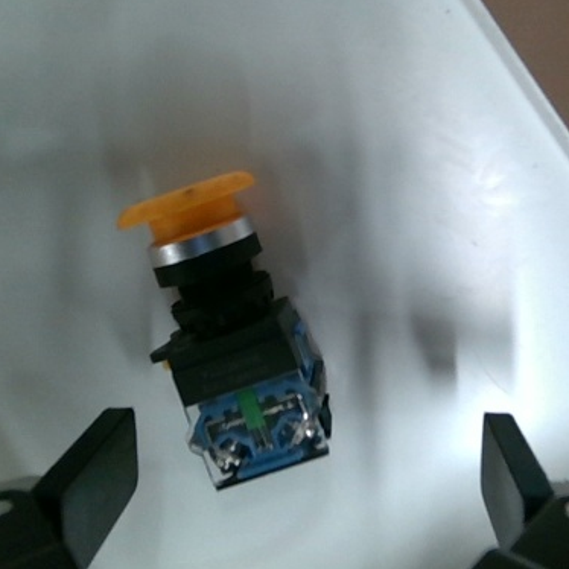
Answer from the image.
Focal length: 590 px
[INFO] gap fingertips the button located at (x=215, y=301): 4.5 centimetres.
